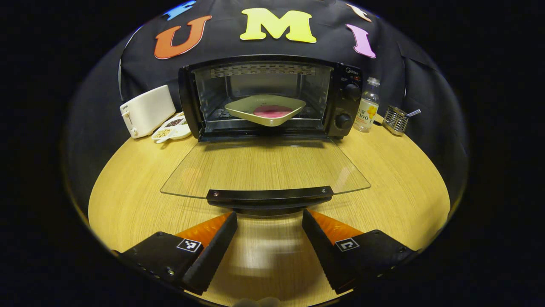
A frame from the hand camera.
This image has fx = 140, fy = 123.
**Question:** Estimate the camera's range to point [302, 248]. Answer in cm. Number only.
**Answer:** 11.7

**Question:** Estimate the camera's range to the bottle at [366, 111]. Answer in cm. Number only.
**Answer:** 27.2

**Question:** Estimate the camera's range to the door handle at [269, 195]. Answer in cm. Number only.
**Answer:** 13.3

**Question:** Estimate the camera's range to the electric oven at [272, 98]. Answer in cm. Number only.
**Answer:** 30.5

**Question:** Estimate the camera's range to point [265, 234]. Answer in cm. Number only.
**Answer:** 13.3

**Question:** Estimate the camera's range to point [302, 185]. Answer in cm. Number only.
**Answer:** 19.0

**Question:** How much farther away does point [230, 137] sit than point [304, 201]? Answer in cm. Number only.
**Answer:** 10.9

